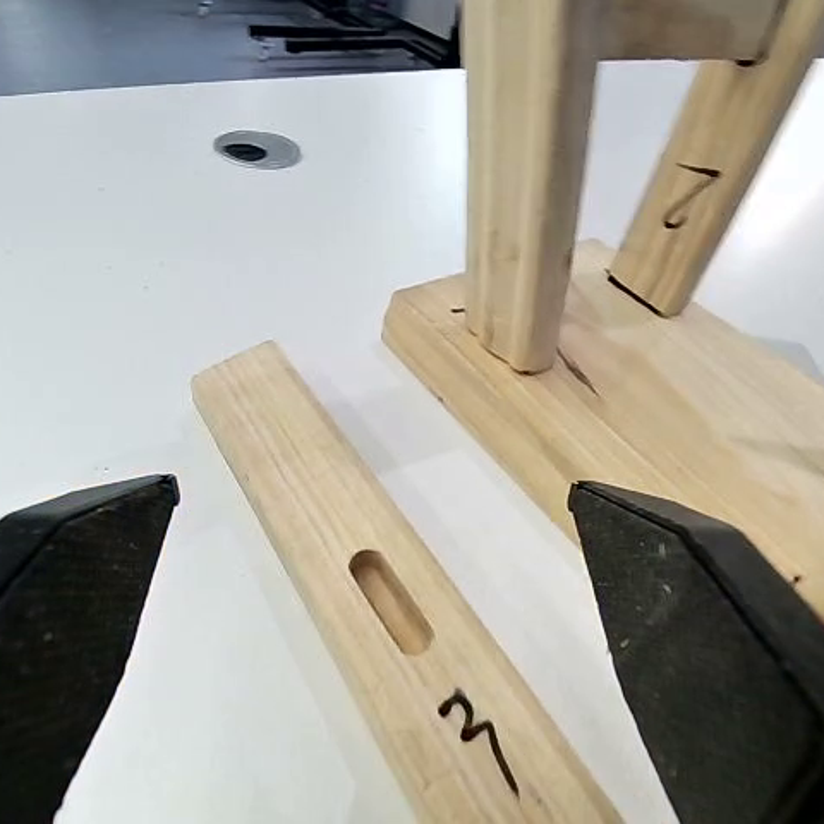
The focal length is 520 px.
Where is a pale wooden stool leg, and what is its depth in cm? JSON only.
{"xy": [735, 107], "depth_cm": 18.7}
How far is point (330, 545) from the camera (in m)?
0.144
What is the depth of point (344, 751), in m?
0.129
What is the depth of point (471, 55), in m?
0.155
